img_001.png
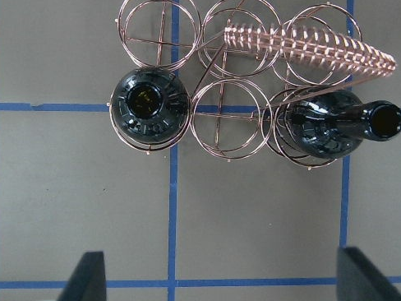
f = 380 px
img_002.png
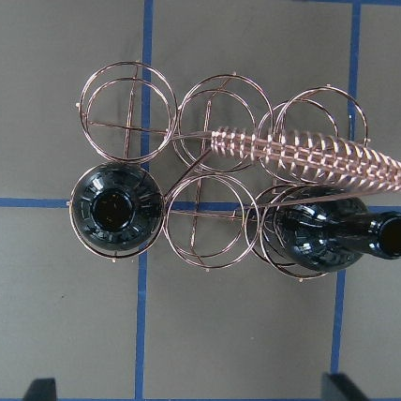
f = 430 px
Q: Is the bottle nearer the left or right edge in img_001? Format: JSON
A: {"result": "right"}
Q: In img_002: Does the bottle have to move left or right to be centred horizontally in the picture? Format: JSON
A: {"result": "right"}
